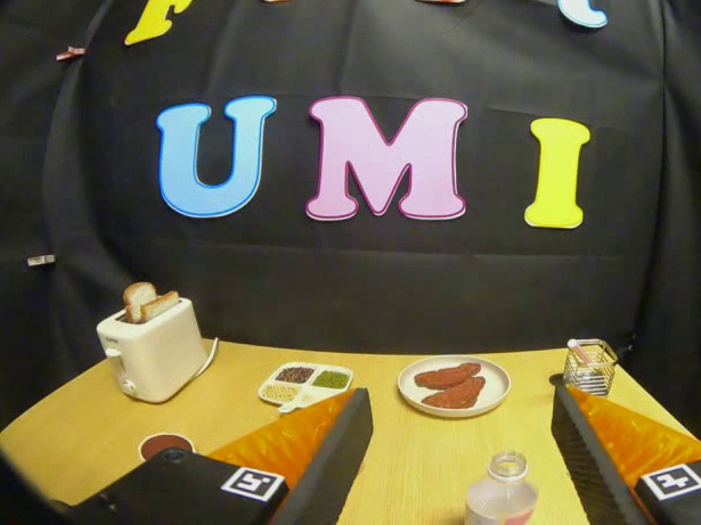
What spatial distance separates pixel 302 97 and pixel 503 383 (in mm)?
789

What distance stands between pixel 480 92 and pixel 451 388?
707 millimetres

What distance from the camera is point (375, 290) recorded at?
2.705ft

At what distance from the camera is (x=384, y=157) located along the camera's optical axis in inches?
30.19

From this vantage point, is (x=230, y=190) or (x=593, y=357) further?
(x=230, y=190)

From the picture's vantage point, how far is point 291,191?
2.642 ft

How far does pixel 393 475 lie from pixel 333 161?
2.223 ft

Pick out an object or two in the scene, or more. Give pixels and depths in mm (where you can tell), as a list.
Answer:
- cream toaster (151, 351)
- small dark round disc (164, 443)
- divided tray (304, 380): 664 mm
- bottle (498, 503): 218 mm
- white plate (455, 386): 609 mm
- small wire basket (588, 367)

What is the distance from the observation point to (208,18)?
0.75m

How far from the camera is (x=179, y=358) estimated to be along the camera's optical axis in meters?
0.65

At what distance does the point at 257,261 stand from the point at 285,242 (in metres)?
0.09

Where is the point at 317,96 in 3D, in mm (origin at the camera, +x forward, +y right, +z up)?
(760, -98, 415)

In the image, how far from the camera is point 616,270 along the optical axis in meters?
0.75

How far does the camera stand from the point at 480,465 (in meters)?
0.41

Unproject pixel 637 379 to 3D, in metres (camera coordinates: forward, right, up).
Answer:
(0.781, 0.776, -0.413)

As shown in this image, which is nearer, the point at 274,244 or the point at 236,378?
the point at 236,378

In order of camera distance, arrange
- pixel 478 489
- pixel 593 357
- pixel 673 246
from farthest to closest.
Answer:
pixel 673 246, pixel 593 357, pixel 478 489

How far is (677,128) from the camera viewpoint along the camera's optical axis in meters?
0.63
